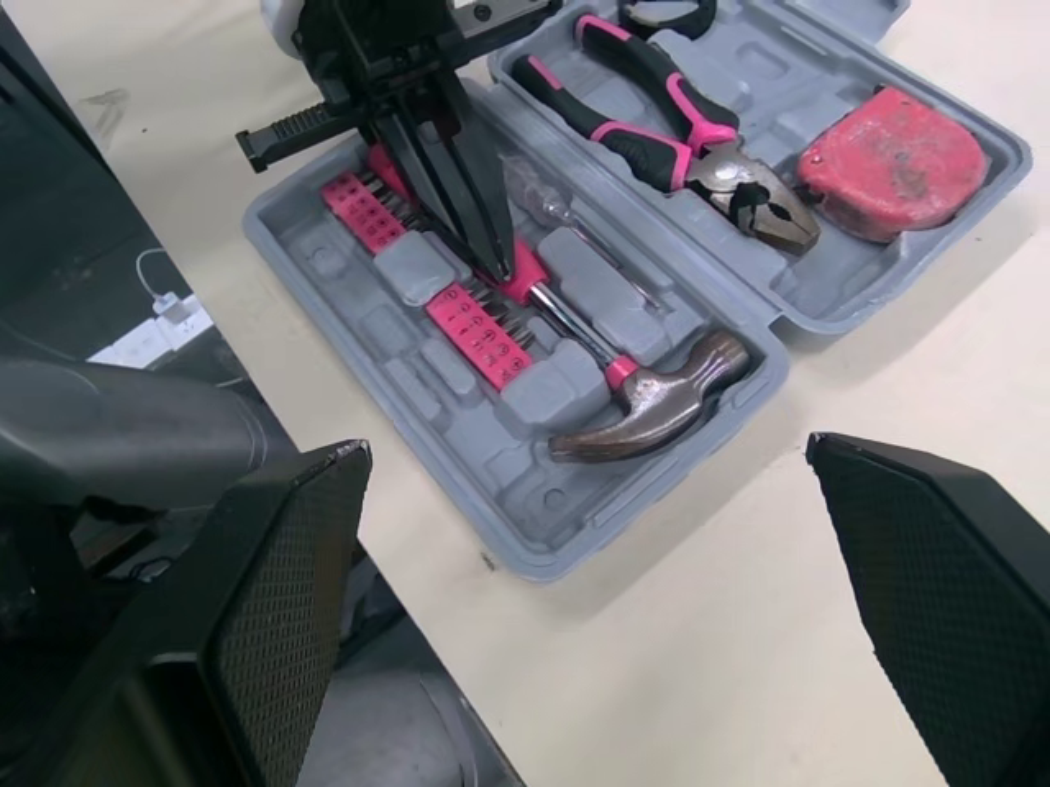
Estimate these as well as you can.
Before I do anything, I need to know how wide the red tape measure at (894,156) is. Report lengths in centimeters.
roughly 5.9 centimeters
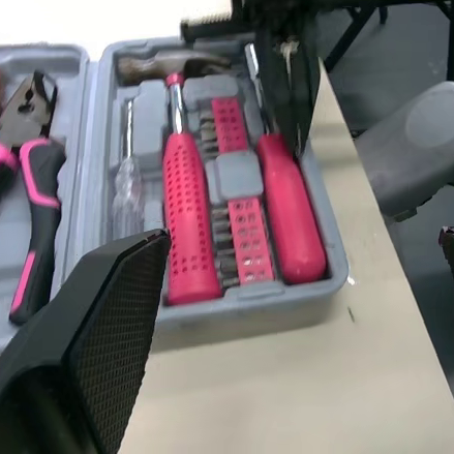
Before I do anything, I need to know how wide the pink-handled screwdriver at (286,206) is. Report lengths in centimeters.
roughly 2.2 centimeters
